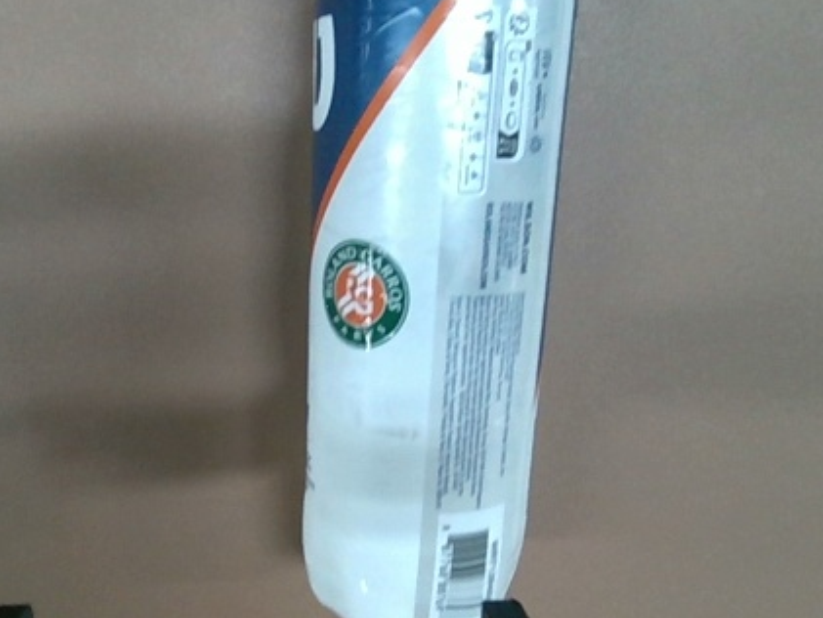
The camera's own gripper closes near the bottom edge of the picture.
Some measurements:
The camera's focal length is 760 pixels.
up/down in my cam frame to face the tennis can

Up, toward the tennis can.

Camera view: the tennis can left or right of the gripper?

right

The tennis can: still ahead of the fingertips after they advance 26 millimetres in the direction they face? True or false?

True.

